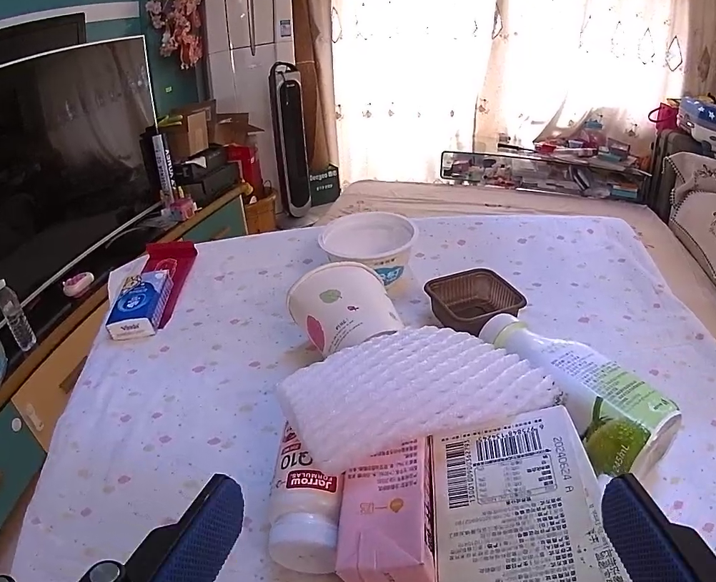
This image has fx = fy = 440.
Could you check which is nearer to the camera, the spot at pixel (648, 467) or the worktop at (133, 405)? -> The spot at pixel (648, 467)
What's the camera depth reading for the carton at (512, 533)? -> 15.6 centimetres
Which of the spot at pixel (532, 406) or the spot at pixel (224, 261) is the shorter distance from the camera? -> The spot at pixel (532, 406)
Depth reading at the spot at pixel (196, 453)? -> 26.5 centimetres
